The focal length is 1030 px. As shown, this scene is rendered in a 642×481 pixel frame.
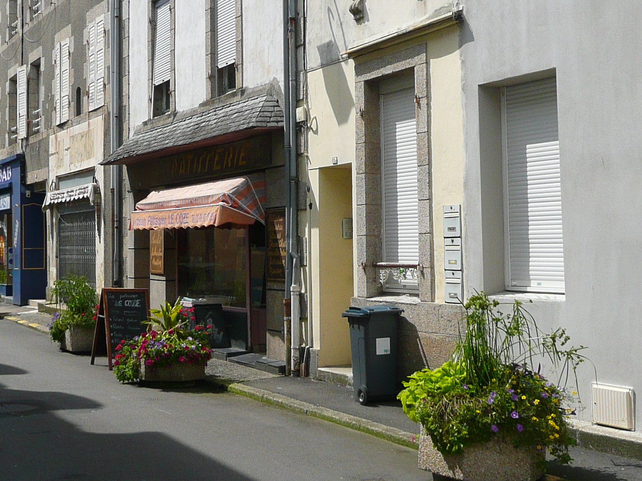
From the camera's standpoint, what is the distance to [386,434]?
893 cm

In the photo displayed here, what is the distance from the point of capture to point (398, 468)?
7761 millimetres

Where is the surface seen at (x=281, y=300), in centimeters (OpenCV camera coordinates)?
(-52, 77, 1333)

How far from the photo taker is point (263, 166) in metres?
13.6

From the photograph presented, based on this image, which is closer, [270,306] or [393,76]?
[393,76]

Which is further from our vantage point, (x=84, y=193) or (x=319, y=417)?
(x=84, y=193)

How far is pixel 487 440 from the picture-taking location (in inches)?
266

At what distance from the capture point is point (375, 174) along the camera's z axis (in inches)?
457

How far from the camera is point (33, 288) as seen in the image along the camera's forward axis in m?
26.5

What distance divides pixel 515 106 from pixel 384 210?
2.47 m

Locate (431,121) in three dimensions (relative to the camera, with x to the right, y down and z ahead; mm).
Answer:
(1109, -1200, 10341)

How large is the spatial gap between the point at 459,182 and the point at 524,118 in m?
0.92

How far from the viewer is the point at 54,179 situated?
23.3 meters

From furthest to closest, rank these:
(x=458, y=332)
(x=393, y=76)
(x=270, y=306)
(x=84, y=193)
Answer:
(x=84, y=193) → (x=270, y=306) → (x=393, y=76) → (x=458, y=332)

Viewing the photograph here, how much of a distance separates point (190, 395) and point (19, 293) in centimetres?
1602

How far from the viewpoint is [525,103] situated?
9463mm

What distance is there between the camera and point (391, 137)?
11.4 m

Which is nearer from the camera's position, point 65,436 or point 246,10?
point 65,436

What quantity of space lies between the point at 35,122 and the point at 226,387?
15238 mm

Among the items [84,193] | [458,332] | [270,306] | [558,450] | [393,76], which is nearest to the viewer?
[558,450]

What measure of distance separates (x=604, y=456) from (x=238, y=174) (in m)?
7.63

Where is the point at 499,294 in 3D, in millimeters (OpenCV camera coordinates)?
(1651, 494, 9662)

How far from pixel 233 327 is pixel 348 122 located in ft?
15.1
